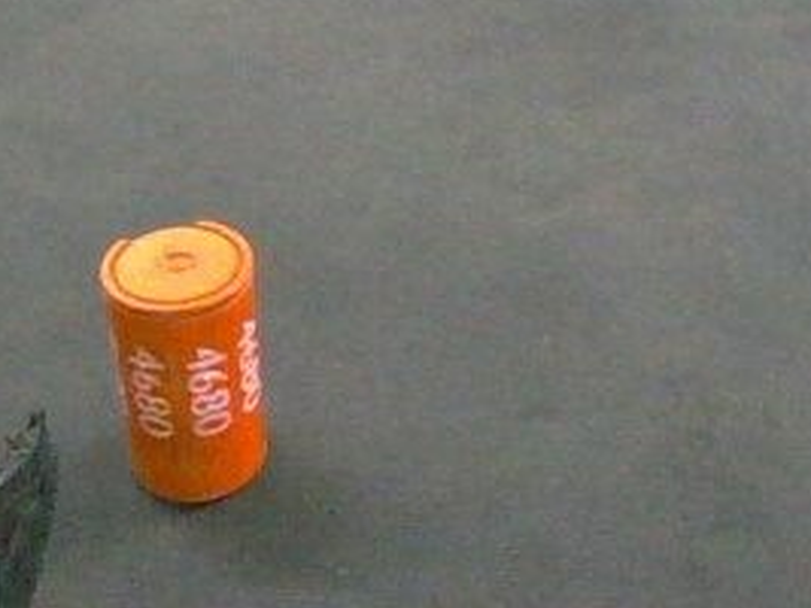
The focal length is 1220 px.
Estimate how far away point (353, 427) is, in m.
0.42
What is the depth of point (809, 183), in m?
0.57
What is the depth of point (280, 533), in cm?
38.0
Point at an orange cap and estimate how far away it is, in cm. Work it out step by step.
Position in the image: (186, 366)
Edge pixels: (171, 225), (217, 501)
Size in the image = sqrt((217 - 171)**2 + (501 - 225)**2) = 280 px
Physical size ~ 8.9 cm
Depth = focal length * physical size / size in the image = 1220 * 8.9 / 280 = 38.8 cm
